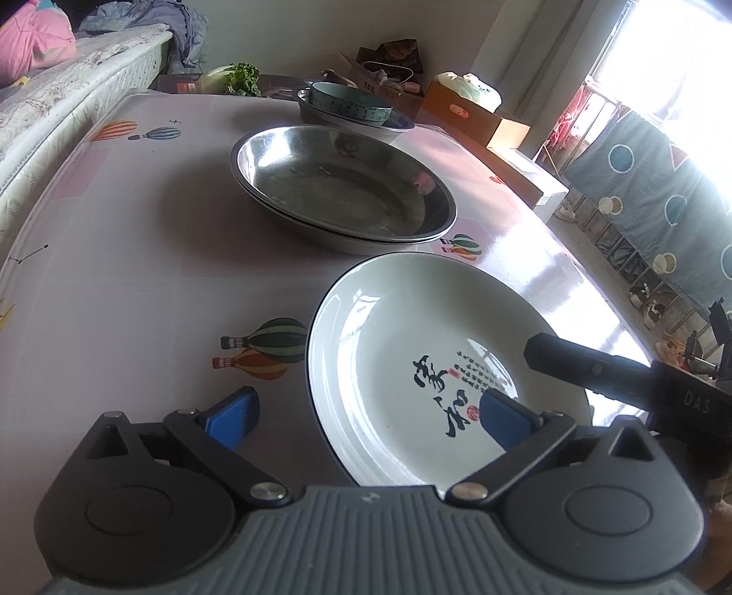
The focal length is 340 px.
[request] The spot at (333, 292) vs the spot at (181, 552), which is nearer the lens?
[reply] The spot at (181, 552), by the look of it.
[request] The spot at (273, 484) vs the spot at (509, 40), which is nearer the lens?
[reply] The spot at (273, 484), by the look of it.
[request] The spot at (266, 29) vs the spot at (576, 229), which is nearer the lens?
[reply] The spot at (266, 29), by the look of it.
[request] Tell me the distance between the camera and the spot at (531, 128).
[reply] Maybe 53.3 inches.
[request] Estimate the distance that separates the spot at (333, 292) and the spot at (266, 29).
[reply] Roughly 82.0 inches in a straight line.
